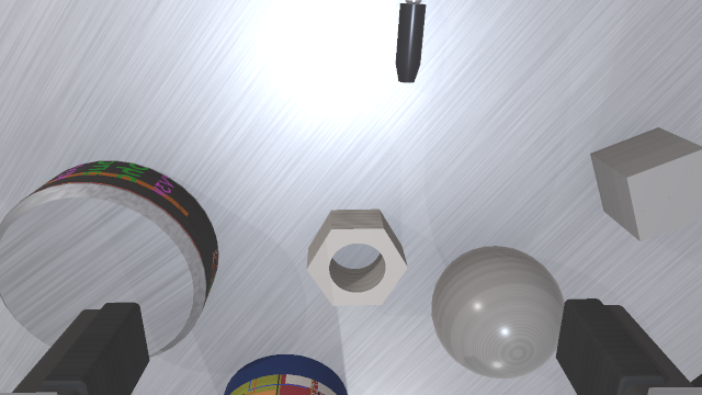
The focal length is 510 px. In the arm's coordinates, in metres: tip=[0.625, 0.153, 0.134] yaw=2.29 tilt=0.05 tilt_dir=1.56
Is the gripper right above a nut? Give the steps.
Nut: pixel (362, 279)
Spot straight below the gripper: (341, 166)
Gap right in the image ≈ 0.008 m
Gap up in the image ≈ -0.053 m
Image right, in the arm's axes = (cos(yaw), sin(yaw)) = (cos(2.29), sin(2.29)) = (-0.659, 0.752)
Image up, in the arm's axes = (-sin(yaw), cos(yaw)) = (-0.752, -0.659)
Move = gap right × image right + gap up × image up = 0.008 × (-0.659, 0.752) + (-0.053) × (-0.752, -0.659) = (0.035, 0.041) m
Goal = tip + move = (0.625, 0.153) + (0.035, 0.041) = (0.660, 0.194) m
Length of the move = √(0.035² + 0.041²) = 0.054 m
Lined up (within 0.02 m)? 0.054 ≥ 0.02, so no
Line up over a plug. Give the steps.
Plug: pixel (409, 40)
Spot straight below the gripper: (341, 166)
Gap right in the image ≈ 0.026 m
Gap up in the image ≈ 0.054 m
Image right, in the arm's axes = (cos(yaw), sin(yaw)) = (cos(2.29), sin(2.29)) = (-0.659, 0.752)
Image up, in the arm's axes = (-sin(yaw), cos(yaw)) = (-0.752, -0.659)
Move = gap right × image right + gap up × image up = 0.026 × (-0.659, 0.752) + 0.054 × (-0.752, -0.659) = (-0.058, -0.016) m
Goal = tip + move = (0.625, 0.153) + (-0.058, -0.016) = (0.567, 0.137) m
Length of the move = √((-0.058)² + (-0.016)²) = 0.060 m
Already lined up (within 0.02 m)? 0.060 ≥ 0.02, so no
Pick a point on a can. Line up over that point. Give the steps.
Can: pixel (108, 251)
Spot straight below the gripper: (341, 166)
Gap right in the image ≈ -0.093 m
Gap up in the image ≈ -0.021 m
Image right, in the arm's axes = (cos(yaw), sin(yaw)) = (cos(2.29), sin(2.29)) = (-0.659, 0.752)
Image up, in the arm's axes = (-sin(yaw), cos(yaw)) = (-0.752, -0.659)
Move = gap right × image right + gap up × image up = -0.093 × (-0.659, 0.752) + (-0.021) × (-0.752, -0.659) = (0.077, -0.056) m
Goal = tip + move = (0.625, 0.153) + (0.077, -0.056) = (0.702, 0.097) m
Length of the move = √(0.077² + (-0.056)²) = 0.095 m
Already lined up (within 0.02 m)? 0.095 ≥ 0.02, so no
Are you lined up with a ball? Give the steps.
Ball: pixel (498, 312)
Spot straight below the gripper: (341, 166)
Gap right in the image ≈ 0.059 m
Gap up in the image ≈ -0.044 m
Image right, in the arm's axes = (cos(yaw), sin(yaw)) = (cos(2.29), sin(2.29)) = (-0.659, 0.752)
Image up, in the arm's axes = (-sin(yaw), cos(yaw)) = (-0.752, -0.659)
Move = gap right × image right + gap up × image up = 0.059 × (-0.659, 0.752) + (-0.044) × (-0.752, -0.659) = (-0.006, 0.073) m
Goal = tip + move = (0.625, 0.153) + (-0.006, 0.073) = (0.619, 0.226) m
Length of the move = √((-0.006)² + 0.073²) = 0.073 m
Lined up (within 0.02 m)? 0.073 ≥ 0.02, so no
